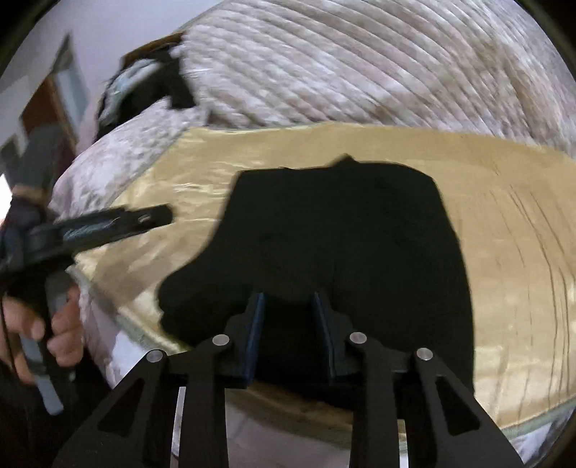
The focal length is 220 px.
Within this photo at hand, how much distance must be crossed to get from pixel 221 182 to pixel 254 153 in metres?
0.094

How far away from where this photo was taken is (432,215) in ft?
0.483

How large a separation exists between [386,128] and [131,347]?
498 mm

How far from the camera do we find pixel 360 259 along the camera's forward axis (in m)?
0.136

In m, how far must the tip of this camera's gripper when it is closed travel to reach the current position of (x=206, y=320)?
0.055

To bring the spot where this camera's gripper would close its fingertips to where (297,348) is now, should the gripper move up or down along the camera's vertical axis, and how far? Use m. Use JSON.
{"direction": "down", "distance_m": 0.020}

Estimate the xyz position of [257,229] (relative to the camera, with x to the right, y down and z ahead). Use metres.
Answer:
(-0.022, -0.010, 0.172)

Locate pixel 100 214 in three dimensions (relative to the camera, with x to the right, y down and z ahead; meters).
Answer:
(-0.105, -0.016, 0.092)

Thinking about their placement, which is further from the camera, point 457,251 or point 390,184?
point 390,184

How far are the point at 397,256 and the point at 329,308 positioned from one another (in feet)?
0.216

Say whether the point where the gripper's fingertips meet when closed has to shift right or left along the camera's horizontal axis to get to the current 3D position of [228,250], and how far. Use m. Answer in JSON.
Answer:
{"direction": "left", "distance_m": 0.046}

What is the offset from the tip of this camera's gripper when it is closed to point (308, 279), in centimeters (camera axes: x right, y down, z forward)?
(1.2, -1.3, 0.6)

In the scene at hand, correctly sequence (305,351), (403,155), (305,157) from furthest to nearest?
(305,157), (403,155), (305,351)

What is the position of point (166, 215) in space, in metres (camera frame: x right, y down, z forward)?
(-0.098, -0.022, 0.162)

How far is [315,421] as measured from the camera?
0.084 m

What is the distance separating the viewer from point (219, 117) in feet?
1.708

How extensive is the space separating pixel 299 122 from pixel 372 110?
172mm

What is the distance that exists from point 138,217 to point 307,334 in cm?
13.5

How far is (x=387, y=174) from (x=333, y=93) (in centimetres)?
34.0

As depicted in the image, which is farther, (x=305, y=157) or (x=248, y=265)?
(x=305, y=157)

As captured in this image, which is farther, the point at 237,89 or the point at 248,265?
the point at 237,89

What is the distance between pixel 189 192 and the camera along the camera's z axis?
13.05 inches

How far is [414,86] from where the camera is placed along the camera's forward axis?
1.018ft

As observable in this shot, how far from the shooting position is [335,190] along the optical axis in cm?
18.4

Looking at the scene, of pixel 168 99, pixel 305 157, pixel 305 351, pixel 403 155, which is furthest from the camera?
pixel 168 99

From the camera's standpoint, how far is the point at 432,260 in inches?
4.84

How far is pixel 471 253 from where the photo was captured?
0.128m
